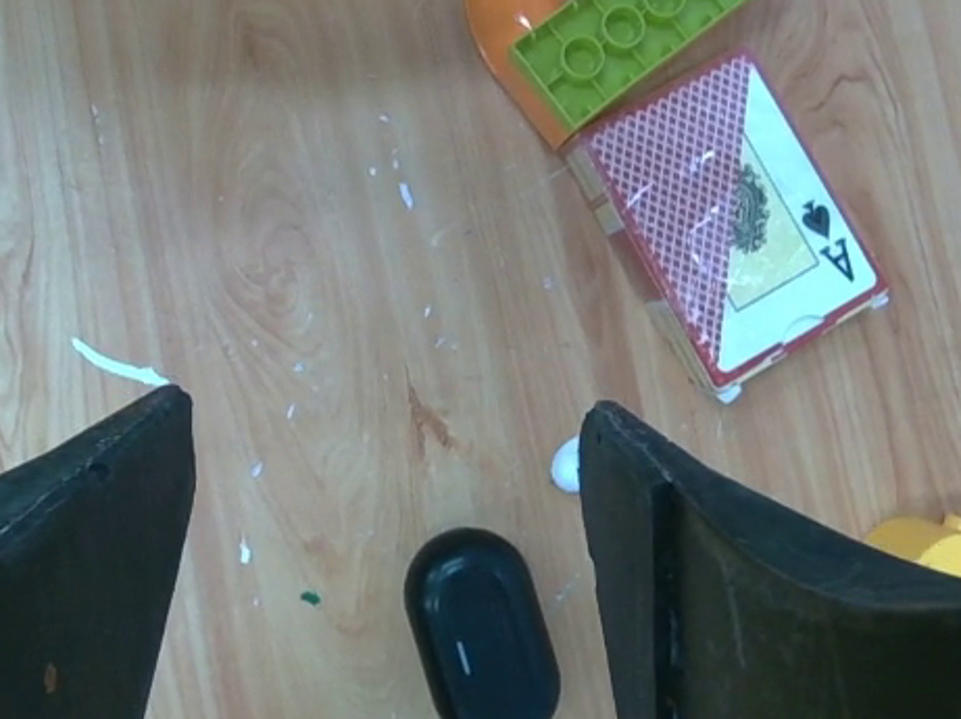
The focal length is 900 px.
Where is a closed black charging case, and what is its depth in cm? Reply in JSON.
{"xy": [482, 634], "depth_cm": 26.3}
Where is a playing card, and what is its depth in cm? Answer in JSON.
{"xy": [734, 217], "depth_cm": 27.7}
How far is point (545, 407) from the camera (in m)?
0.291
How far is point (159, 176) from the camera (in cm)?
28.8
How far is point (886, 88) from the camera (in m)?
0.305
